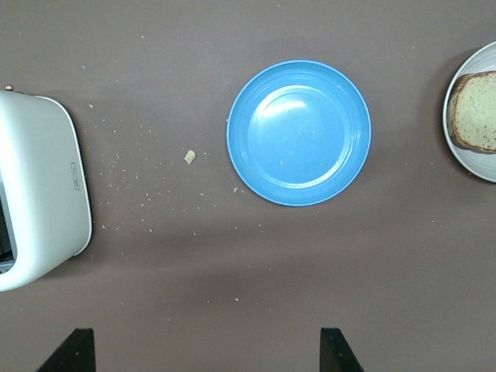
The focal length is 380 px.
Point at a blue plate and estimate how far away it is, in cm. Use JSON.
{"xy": [299, 122], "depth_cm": 53.8}
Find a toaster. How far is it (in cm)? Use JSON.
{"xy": [9, 143], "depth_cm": 39.4}
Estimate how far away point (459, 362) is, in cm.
59.5
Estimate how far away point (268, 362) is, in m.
0.596
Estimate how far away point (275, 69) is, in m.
0.518
